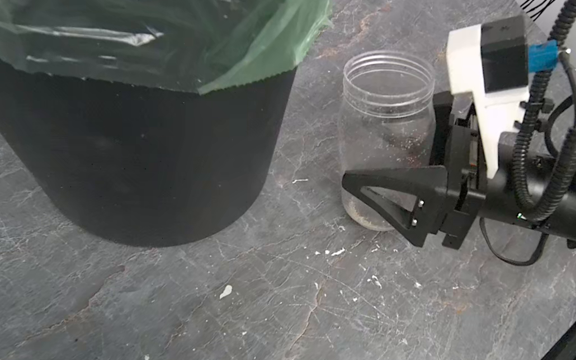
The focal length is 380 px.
> Say the depth of pixel 100,162. (Unit: inches)
8.2
> Say the depth of pixel 574,211. (Unit: inches)
9.2
> Say the depth of pixel 12,132. (Unit: inches)
8.2
> Say the depth of pixel 460,273. (Unit: inches)
13.2
> Say the depth of pixel 170,85. (Unit: inches)
6.1
> Say the depth of pixel 245,53. (Unit: inches)
5.8
